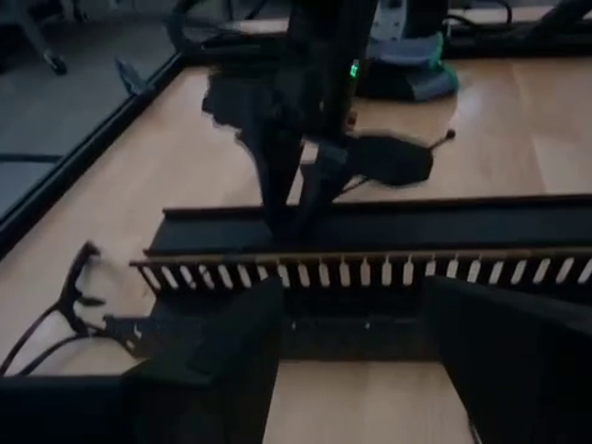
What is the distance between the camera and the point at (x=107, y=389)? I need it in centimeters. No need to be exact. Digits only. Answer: 4
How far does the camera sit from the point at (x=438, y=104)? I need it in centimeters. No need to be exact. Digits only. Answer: 45
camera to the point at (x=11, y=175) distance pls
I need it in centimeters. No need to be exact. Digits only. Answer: 205
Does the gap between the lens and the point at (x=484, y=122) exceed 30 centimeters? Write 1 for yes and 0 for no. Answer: 1
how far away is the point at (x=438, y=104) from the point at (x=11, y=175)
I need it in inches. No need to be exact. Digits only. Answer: 88
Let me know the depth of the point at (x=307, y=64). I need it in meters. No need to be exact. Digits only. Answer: 0.24
